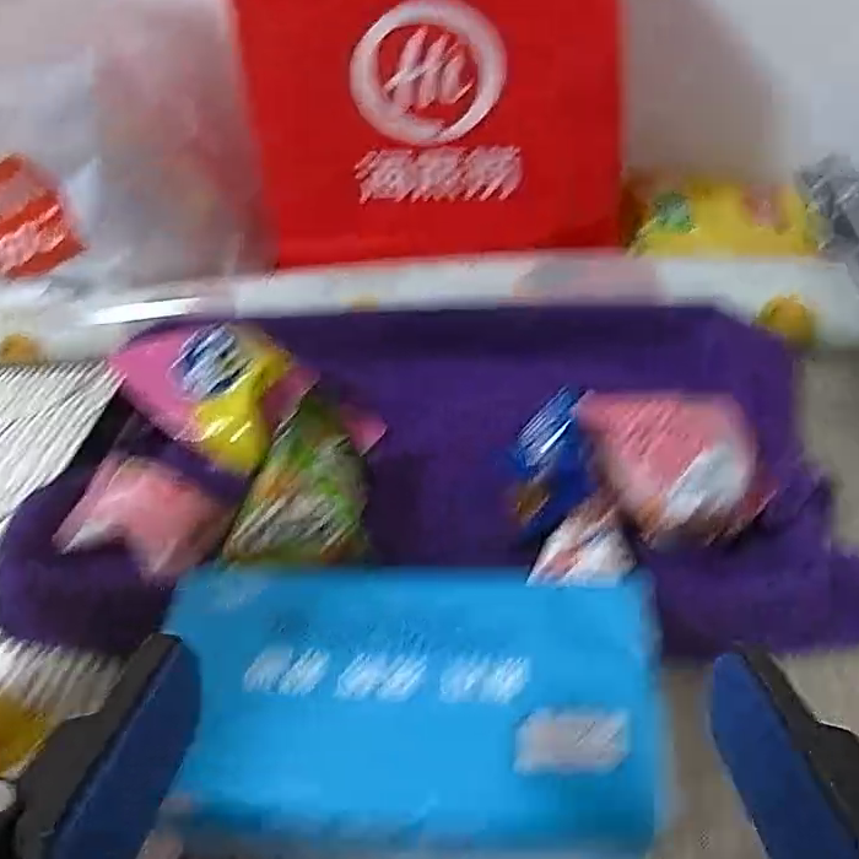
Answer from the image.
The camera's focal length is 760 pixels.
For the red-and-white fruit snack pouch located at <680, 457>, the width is 6.2 cm.
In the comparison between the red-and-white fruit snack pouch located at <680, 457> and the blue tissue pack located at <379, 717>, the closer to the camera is the blue tissue pack.
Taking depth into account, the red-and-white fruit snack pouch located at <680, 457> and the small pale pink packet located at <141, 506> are 22.6 cm apart.
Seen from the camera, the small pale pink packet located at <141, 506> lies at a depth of 31.0 cm.
